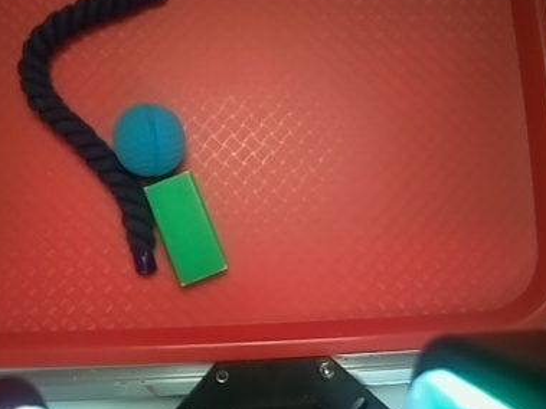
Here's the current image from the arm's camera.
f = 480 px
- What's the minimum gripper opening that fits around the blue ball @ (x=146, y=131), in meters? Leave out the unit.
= 0.037
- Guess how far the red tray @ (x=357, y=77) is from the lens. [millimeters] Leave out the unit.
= 291
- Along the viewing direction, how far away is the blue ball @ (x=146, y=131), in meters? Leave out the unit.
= 0.255
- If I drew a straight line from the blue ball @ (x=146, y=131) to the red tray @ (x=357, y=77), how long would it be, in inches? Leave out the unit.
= 5.3
